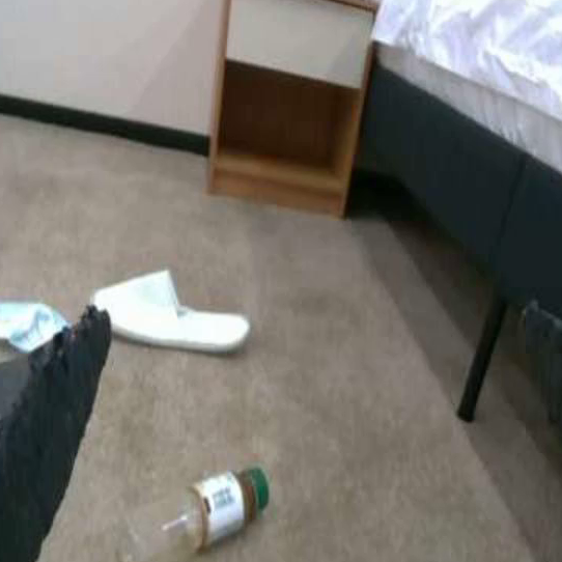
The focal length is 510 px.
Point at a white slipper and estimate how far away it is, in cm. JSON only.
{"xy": [143, 306], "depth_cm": 84.6}
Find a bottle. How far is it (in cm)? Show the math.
Position in the image: (181, 524)
Opposite edges: (118, 554), (268, 482)
Size in the image = sqrt((268 - 118)^2 + (554 - 482)^2) = 166 px
Physical size ≈ 17.5 cm
Distance from the camera = focal length * physical size / size in the image = 510 * 17.5 / 166 = 53.8 cm
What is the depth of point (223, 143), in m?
1.574
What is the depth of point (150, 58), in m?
1.583
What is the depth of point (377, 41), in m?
1.332
